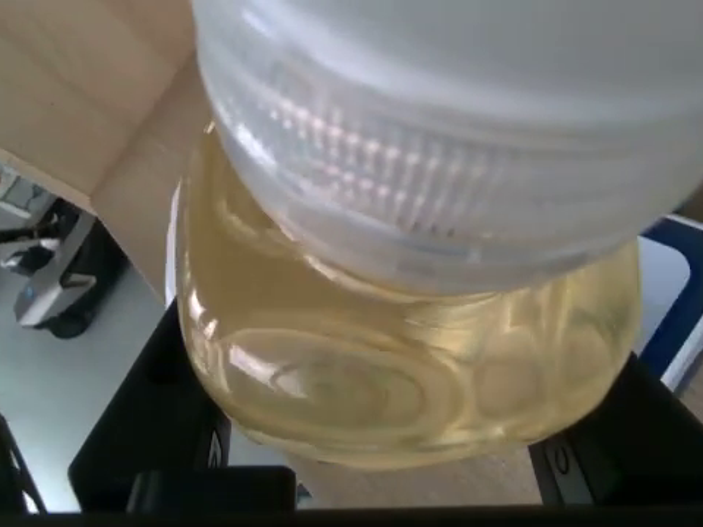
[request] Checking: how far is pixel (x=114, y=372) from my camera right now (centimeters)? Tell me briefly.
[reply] Pixel (x=114, y=372) lies at roughly 160.4 cm from the camera.
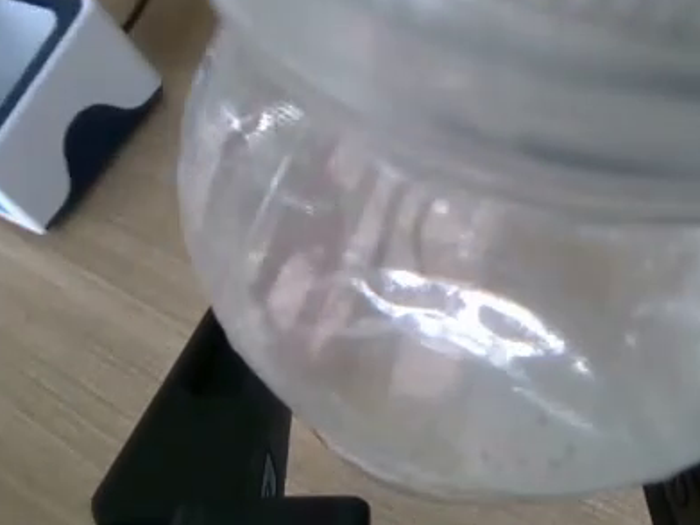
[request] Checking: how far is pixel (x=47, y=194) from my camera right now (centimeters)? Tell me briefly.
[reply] Pixel (x=47, y=194) lies at roughly 32.7 cm from the camera.
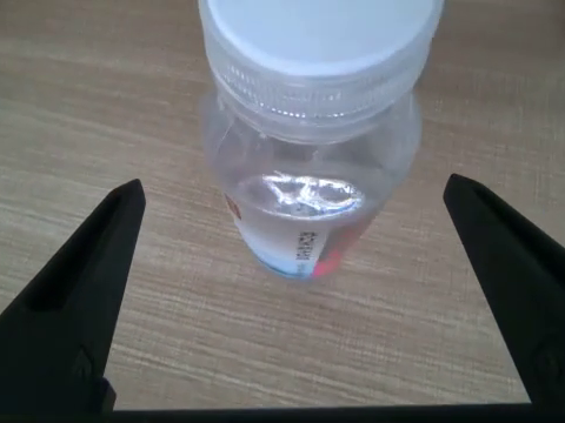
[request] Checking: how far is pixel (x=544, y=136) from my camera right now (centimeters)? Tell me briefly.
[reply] Pixel (x=544, y=136) lies at roughly 30.9 cm from the camera.
